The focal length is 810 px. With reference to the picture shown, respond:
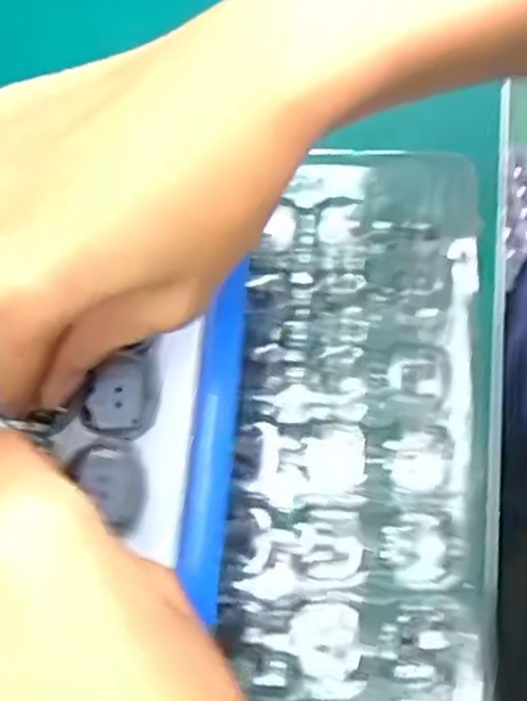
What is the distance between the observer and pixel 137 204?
0.210m

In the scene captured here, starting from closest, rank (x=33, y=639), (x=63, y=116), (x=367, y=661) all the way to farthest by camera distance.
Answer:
(x=33, y=639) → (x=63, y=116) → (x=367, y=661)

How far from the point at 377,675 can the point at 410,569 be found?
0.120 feet

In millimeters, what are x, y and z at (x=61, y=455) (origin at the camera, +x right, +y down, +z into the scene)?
(-67, 33, 298)

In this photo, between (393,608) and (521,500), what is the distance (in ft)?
0.337

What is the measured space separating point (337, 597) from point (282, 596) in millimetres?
20

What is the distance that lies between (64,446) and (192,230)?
113 millimetres

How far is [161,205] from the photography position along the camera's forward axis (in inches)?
8.32

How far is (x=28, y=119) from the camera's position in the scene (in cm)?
22.3

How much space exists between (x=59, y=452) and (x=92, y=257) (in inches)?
4.21

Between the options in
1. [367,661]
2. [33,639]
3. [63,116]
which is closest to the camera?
[33,639]

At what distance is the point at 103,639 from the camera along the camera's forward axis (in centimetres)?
19.1

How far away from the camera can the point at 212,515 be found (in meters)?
0.273

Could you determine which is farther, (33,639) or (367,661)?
(367,661)

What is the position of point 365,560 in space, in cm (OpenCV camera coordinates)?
(4.0, 7.8, 32.9)

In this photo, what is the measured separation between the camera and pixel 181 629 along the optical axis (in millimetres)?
207

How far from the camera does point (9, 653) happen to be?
0.188 metres

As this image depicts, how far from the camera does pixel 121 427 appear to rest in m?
0.296

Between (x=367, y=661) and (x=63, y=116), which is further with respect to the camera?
(x=367, y=661)

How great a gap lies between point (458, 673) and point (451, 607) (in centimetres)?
2.1

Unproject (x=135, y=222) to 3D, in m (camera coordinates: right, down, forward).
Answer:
(-0.033, -0.034, 0.211)

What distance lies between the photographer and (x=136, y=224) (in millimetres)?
211
